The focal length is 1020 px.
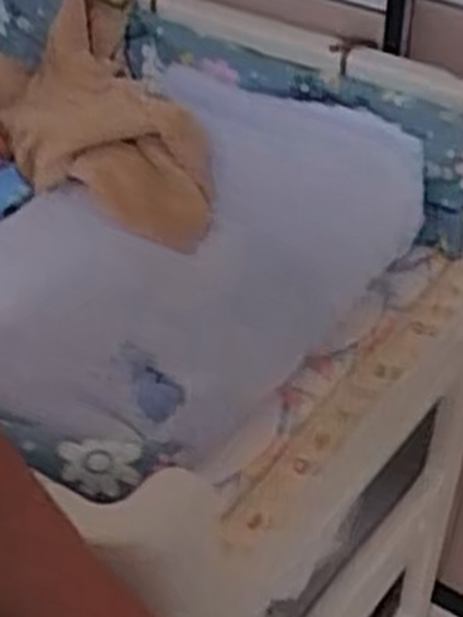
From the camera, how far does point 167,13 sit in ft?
3.527

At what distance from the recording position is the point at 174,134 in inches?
34.89

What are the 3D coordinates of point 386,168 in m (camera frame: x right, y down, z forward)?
(0.137, -0.122, 0.930)

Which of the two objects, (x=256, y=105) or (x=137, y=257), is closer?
(x=137, y=257)

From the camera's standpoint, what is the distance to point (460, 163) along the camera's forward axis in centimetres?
89.2

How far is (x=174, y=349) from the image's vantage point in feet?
2.467

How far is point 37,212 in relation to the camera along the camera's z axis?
0.923m

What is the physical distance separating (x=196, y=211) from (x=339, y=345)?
0.537 ft

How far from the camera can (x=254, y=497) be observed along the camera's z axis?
2.445 ft

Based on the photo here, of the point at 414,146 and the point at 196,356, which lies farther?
the point at 414,146

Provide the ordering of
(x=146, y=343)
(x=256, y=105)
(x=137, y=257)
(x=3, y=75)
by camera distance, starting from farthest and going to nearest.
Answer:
(x=3, y=75) > (x=256, y=105) > (x=137, y=257) > (x=146, y=343)

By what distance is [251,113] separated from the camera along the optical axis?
971 mm

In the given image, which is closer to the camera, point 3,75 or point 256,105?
point 256,105

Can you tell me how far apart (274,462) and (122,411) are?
131 millimetres

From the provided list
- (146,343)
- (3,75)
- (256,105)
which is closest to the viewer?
(146,343)

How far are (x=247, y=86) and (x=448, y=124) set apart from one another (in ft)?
0.708

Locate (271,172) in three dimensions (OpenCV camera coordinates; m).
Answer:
(0.038, -0.126, 0.986)

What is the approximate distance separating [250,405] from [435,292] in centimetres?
22.4

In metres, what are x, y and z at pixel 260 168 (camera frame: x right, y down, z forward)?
(0.027, -0.131, 0.990)

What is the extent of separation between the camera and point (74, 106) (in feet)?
3.239

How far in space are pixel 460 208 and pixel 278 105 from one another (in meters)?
0.193

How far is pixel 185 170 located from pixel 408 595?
62.3 cm

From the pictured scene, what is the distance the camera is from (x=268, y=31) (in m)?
1.015
